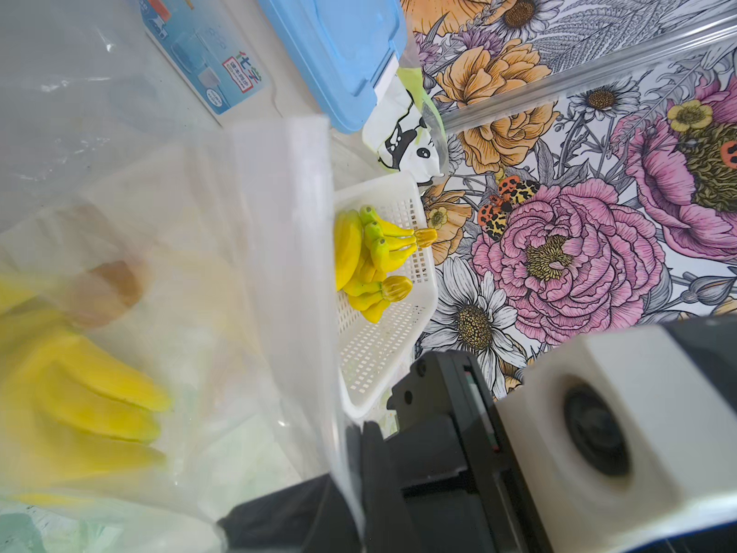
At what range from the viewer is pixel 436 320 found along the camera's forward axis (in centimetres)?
85.4

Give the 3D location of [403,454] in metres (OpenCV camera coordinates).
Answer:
(0.013, 0.061, 0.116)

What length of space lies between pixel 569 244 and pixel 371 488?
78.0 centimetres

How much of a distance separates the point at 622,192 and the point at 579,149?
0.426ft

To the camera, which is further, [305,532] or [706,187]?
[706,187]

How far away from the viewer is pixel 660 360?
66 millimetres

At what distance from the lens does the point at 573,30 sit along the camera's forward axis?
60.0 centimetres

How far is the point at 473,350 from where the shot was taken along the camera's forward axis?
2.618 feet

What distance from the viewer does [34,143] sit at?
24.0cm

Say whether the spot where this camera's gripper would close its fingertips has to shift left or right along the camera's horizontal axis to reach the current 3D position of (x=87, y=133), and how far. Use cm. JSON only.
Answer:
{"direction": "left", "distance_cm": 24.9}

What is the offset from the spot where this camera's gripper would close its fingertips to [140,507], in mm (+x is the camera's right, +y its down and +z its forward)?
(-199, 141, 178)

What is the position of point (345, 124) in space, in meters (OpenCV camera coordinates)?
(-0.023, -0.139, 0.298)

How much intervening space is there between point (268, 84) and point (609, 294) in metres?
0.729

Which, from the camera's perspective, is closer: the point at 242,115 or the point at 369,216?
the point at 242,115

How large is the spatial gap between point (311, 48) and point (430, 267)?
454mm

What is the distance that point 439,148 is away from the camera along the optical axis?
0.674 metres

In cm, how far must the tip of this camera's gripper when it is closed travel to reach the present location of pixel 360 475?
2.2

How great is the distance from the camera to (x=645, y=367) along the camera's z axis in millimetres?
64

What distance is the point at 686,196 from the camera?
23.52 inches

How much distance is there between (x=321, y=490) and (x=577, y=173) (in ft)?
2.709

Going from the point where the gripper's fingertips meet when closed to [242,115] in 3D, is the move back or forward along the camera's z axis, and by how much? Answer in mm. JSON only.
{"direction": "forward", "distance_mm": 249}

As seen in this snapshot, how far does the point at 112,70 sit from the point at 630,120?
0.886 metres

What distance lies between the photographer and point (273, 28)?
0.840ft

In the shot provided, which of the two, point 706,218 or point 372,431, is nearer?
point 372,431

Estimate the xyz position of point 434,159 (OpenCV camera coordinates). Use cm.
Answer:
(14.0, -23.8, 66.3)

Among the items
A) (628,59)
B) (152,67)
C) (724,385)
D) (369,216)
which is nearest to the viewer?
(724,385)

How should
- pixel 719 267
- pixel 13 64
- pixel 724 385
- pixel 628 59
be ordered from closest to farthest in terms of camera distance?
pixel 724 385 → pixel 13 64 → pixel 719 267 → pixel 628 59
